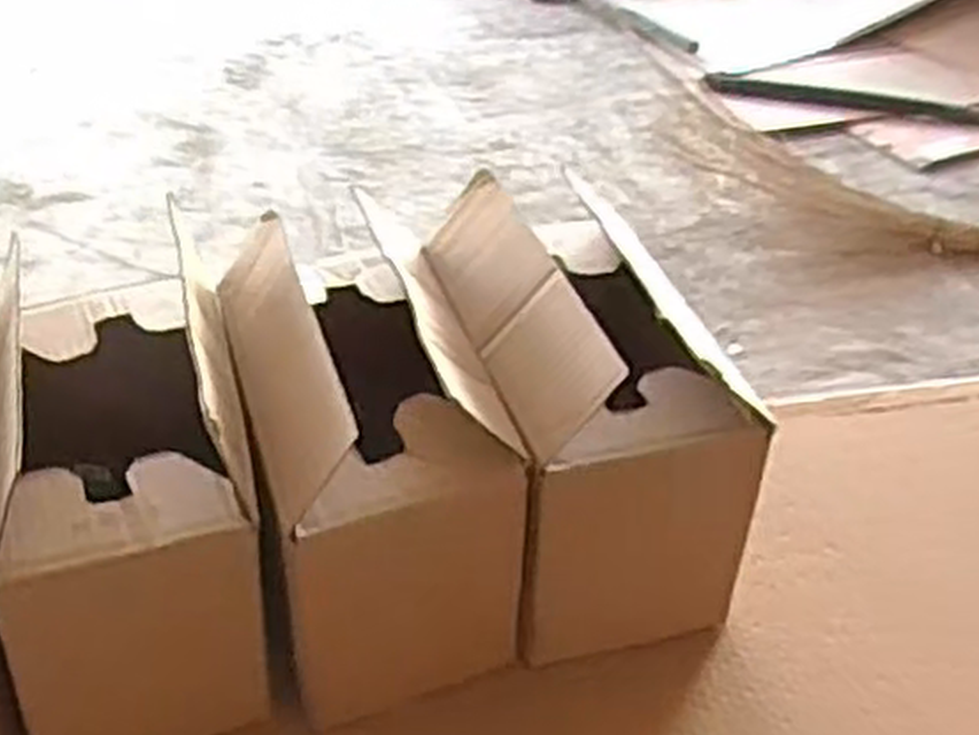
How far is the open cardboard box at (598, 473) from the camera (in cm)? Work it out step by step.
Opposite edges: (486, 171), (611, 651)
True span ~ 30.5 cm
Span in pixels = sqrt((611 - 486)**2 + (651 - 171)**2) = 496 px
Focal length ~ 1210 px
Depth = focal length * true span / span in pixels = 1210 * 30.5 / 496 = 74.4 cm
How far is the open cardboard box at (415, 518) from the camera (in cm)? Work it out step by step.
Opposite edges: (270, 216), (372, 715)
True span ~ 30.1 cm
Span in pixels = sqrt((372 - 270)**2 + (715 - 216)**2) = 509 px
Depth = focal length * true span / span in pixels = 1210 * 30.1 / 509 = 71.6 cm
